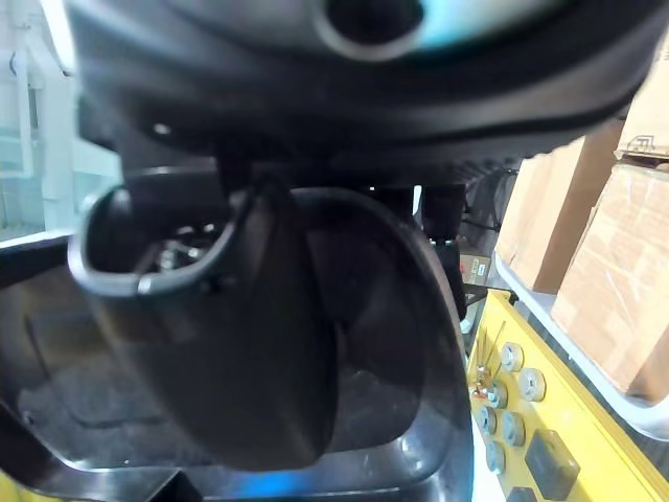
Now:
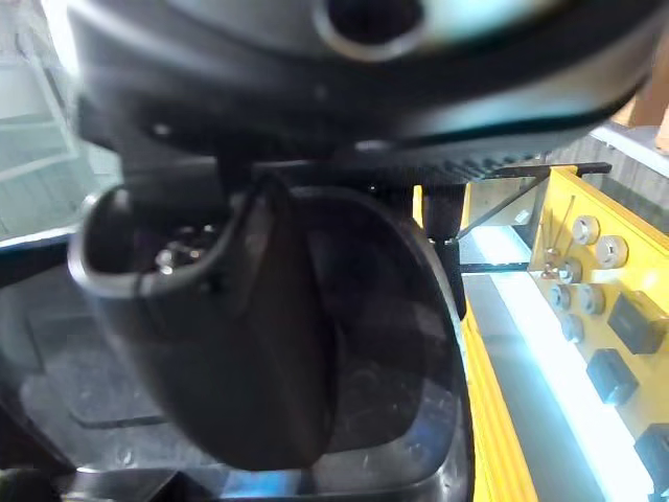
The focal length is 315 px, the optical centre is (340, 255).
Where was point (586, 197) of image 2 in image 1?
[515, 325]
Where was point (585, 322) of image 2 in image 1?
[507, 453]
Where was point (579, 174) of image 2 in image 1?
[511, 300]
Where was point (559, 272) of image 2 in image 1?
[488, 393]
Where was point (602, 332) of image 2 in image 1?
[520, 468]
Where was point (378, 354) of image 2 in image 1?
moved
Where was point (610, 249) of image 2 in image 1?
[531, 382]
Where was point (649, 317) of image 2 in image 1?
[559, 461]
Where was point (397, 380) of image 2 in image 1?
moved
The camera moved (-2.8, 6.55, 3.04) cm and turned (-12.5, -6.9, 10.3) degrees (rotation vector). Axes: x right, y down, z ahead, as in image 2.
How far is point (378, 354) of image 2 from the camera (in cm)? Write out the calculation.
Match in image 1: it moved, so can't triangulate
Estimated depth ≈ 9.4 cm
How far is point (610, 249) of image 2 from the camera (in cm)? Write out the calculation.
Match in image 1: (531, 382)
Lens distortion: small
Corrected for the turn = (531, 382) rotated by (12.5, 6.9, -10.3) degrees = (590, 275)
Parallax in y = 275 − 249 = 26 px
Pixels from centre = 275 − 255 = 20 px
Depth = (focal length × move down − pixels from centre × move ahead) ÷ parallax = (315 × 6.55 − 20 × 3.04) ÷ 26 = (2063.25 − 60.8) ÷ 26 = 2002.45 ÷ 26 = 77.0 cm
